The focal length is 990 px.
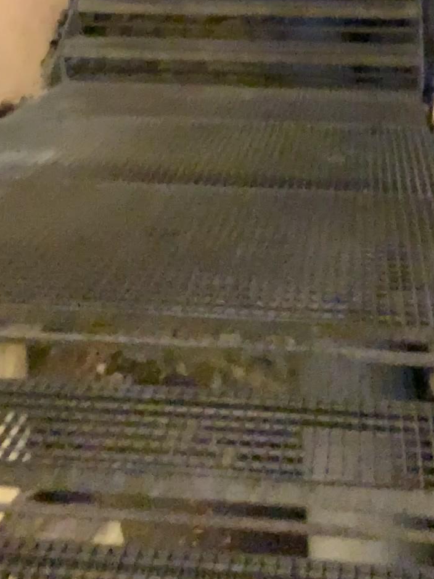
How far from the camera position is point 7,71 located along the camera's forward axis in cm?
393

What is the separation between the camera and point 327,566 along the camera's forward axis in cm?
182

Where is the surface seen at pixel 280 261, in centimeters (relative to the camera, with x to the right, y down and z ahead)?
(15, -6, 228)

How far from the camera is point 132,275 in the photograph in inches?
86.6

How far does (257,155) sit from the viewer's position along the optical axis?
3.24 meters

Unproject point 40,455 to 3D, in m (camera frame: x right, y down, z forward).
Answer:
(-0.32, 0.30, 1.85)

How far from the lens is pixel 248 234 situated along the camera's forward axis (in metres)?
2.46

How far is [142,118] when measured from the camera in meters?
3.75

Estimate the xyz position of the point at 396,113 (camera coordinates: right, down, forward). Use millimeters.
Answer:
(711, -695, 3854)

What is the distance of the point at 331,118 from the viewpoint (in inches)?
148

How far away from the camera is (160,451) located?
186 centimetres

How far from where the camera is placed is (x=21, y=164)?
122 inches
